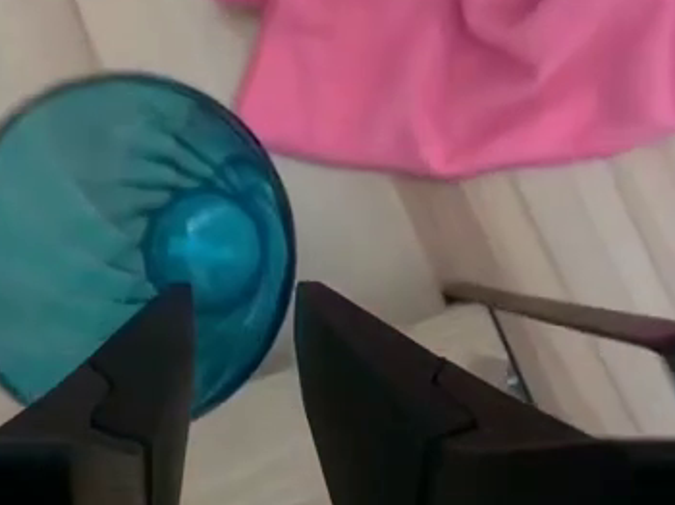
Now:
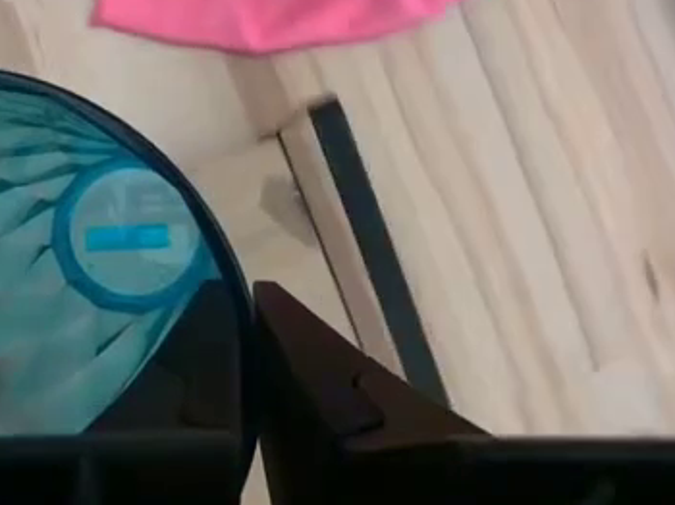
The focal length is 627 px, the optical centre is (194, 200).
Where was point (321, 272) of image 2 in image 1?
hidden
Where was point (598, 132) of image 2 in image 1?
out of view
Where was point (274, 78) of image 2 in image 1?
[465, 211]
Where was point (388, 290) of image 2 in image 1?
out of view
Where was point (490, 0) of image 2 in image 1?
out of view
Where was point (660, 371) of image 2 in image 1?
out of view
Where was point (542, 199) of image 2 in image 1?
out of view
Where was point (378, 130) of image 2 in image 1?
[614, 280]
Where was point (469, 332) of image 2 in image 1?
out of view
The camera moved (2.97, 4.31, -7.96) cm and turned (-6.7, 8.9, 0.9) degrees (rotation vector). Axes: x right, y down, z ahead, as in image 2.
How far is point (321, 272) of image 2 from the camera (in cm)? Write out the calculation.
In image 1: hidden, so can't triangulate
Depth: about 34.6 cm
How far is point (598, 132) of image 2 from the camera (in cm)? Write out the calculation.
In image 1: out of view, so can't triangulate
Depth: about 38.7 cm
